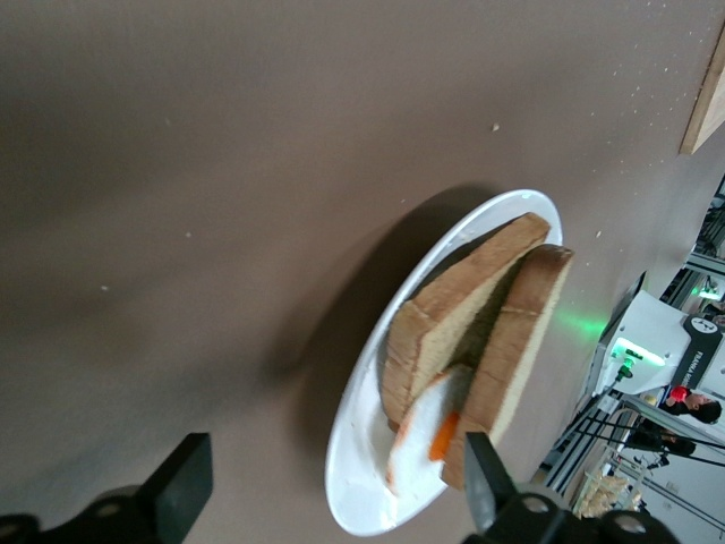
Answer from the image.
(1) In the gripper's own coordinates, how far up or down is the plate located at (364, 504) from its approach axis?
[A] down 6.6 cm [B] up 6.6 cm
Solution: [A] down 6.6 cm
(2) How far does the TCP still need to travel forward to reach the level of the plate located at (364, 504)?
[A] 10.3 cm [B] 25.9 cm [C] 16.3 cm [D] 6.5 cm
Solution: [D] 6.5 cm
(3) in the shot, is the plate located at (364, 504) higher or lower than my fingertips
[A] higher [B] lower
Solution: [B] lower
